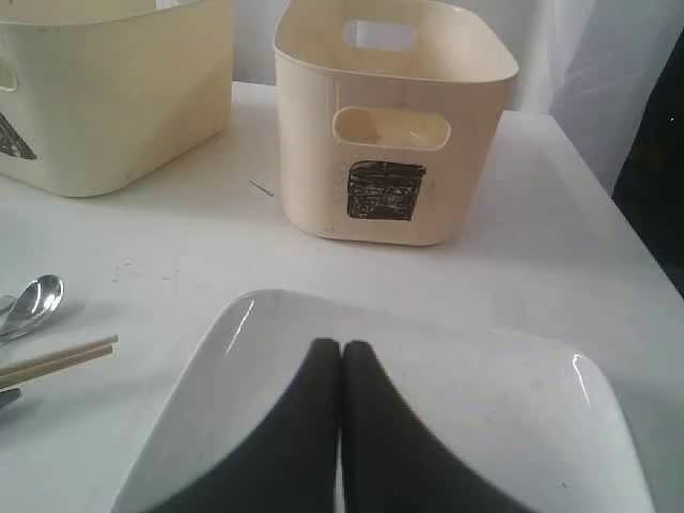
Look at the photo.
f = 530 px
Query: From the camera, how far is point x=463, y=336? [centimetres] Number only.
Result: 36.1
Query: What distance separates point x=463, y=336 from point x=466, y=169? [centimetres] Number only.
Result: 12.2
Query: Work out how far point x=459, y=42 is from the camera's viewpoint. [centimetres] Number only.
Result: 54.5
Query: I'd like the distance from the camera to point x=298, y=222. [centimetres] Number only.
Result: 45.7
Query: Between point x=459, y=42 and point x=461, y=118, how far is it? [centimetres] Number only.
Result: 22.9
